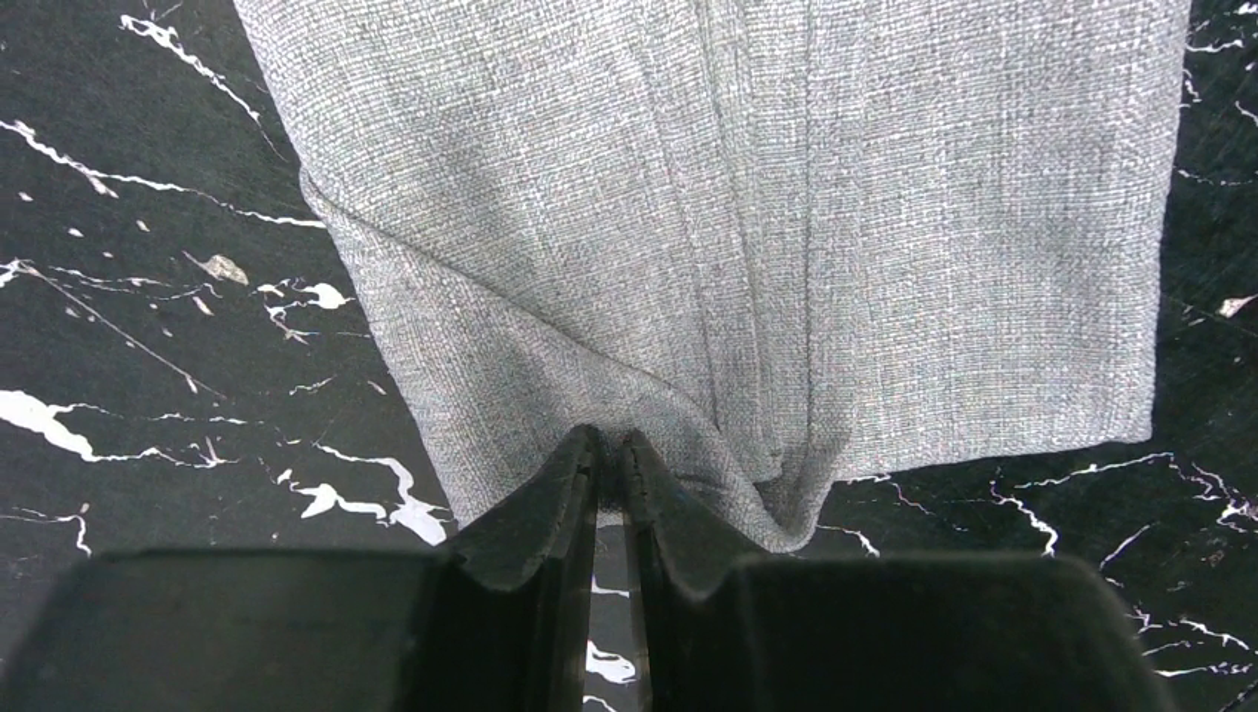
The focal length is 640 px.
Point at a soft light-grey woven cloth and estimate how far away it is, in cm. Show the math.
Pixel: (752, 229)
Edges: (352, 275), (1157, 275)
Span in pixels = 1157 − 352 = 805 px
Physical span ≈ 15.4 cm
Depth = focal length × physical span / span in pixels = 640 × 15.4 / 805 = 12.2 cm
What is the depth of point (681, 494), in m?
0.101
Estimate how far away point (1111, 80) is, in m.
0.106
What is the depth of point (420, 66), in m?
0.112
